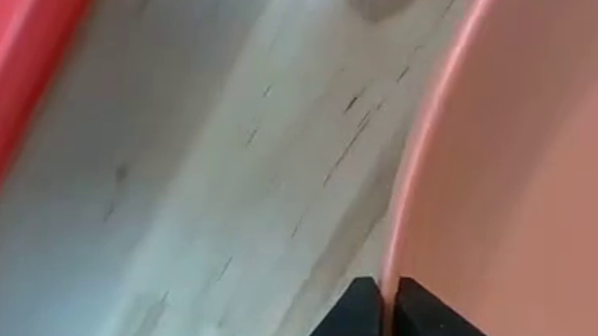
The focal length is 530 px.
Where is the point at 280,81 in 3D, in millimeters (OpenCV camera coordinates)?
(-5, -22, 140)

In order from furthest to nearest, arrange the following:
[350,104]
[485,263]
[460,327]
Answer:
[350,104] > [485,263] > [460,327]

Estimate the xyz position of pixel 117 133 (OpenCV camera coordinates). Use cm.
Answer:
(-4.4, -0.8, 13.4)

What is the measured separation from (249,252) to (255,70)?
0.049m

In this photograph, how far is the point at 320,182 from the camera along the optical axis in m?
0.148

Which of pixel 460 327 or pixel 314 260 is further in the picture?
pixel 314 260

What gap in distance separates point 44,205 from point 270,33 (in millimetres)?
70

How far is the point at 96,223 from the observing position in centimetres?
13.7

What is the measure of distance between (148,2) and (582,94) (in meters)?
0.106

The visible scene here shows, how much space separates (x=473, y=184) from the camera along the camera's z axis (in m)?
0.117

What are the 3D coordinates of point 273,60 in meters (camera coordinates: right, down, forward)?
(-0.006, -0.027, 0.139)

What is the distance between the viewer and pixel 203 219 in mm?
143

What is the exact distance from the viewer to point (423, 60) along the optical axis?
147 millimetres

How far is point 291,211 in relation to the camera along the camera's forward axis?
14.8 cm

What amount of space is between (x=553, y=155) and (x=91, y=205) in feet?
0.381

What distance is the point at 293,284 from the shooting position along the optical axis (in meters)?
0.152

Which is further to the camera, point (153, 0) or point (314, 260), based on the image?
point (314, 260)

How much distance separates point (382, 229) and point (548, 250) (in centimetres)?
4.7

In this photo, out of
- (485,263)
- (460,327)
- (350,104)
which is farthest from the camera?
(350,104)

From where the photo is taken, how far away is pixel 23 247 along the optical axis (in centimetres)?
13.5

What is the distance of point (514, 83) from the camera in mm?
115

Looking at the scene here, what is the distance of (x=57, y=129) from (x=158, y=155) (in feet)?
0.077

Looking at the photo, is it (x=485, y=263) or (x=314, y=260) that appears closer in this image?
(x=485, y=263)
